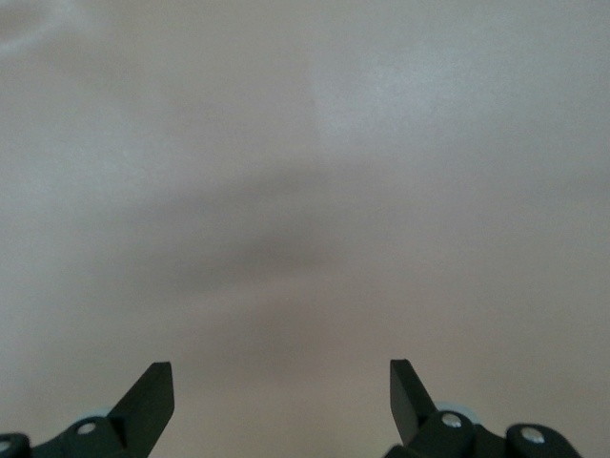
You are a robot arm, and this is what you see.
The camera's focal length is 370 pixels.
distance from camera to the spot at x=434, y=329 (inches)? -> Around 22.1 inches.
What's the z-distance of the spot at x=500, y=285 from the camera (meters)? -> It's roughly 0.535 meters from the lens.
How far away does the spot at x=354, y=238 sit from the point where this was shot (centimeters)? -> That's 53.9 centimeters.
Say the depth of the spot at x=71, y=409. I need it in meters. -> The camera is 0.667 meters from the spot at x=71, y=409.
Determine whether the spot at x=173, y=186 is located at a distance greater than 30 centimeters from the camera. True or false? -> True
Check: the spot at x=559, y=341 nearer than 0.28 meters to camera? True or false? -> False
